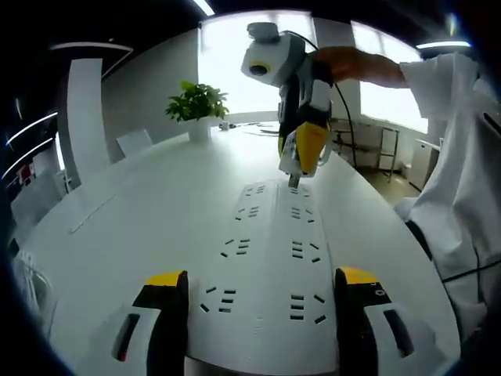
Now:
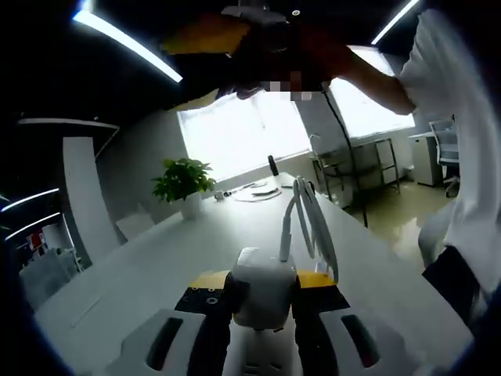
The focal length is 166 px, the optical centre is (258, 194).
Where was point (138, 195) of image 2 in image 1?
[138, 116]
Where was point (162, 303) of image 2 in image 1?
[185, 194]
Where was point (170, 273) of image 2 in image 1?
[188, 174]
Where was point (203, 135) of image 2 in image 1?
[219, 69]
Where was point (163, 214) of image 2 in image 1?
[160, 137]
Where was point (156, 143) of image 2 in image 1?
[169, 68]
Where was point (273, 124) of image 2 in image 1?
hidden
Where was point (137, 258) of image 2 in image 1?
[144, 166]
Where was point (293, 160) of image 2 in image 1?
hidden
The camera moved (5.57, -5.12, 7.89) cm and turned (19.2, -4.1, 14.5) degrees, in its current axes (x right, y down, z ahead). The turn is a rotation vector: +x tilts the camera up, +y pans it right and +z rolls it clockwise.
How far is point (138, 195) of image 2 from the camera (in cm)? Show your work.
In image 1: (138, 116)
Lens distortion: too large to triangulate
Depth by eye ≈ 238.2 cm
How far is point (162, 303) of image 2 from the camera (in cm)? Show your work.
In image 1: (185, 194)
Lens distortion: too large to triangulate
Depth by eye ≈ 18.7 cm
